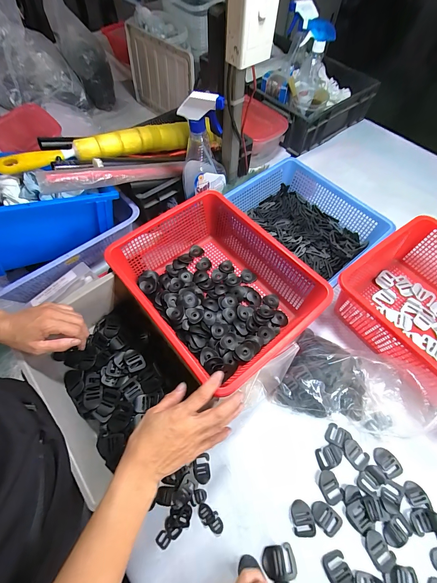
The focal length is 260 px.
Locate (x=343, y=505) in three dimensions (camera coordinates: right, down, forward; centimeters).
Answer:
(19.0, 32.5, 39.8)

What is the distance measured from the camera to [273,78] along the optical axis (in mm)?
818

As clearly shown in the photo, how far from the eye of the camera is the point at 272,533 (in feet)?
1.262

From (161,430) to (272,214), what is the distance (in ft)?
1.738

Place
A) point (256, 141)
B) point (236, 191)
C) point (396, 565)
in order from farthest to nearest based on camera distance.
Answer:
point (256, 141)
point (236, 191)
point (396, 565)

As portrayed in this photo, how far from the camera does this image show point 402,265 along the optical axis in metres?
0.613

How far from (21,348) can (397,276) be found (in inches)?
29.11

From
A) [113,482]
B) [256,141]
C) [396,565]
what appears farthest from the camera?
[256,141]

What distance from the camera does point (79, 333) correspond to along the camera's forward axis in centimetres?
41.5

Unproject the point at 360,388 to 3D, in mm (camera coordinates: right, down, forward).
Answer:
(252, 171, 463)

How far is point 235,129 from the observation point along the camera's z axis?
1.797ft

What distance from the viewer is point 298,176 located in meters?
0.654

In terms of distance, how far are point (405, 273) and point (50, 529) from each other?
77.0 cm

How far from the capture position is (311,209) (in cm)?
65.4

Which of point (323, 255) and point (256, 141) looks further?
point (256, 141)

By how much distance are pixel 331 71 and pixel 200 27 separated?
480mm

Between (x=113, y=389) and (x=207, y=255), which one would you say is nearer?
(x=113, y=389)

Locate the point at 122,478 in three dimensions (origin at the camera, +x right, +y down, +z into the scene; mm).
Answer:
(-102, 198, 278)

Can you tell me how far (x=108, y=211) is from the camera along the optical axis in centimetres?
54.3

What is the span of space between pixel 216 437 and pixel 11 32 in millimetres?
1107

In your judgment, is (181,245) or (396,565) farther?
(181,245)

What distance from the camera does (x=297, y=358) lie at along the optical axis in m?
0.473

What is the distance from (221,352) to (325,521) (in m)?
0.293
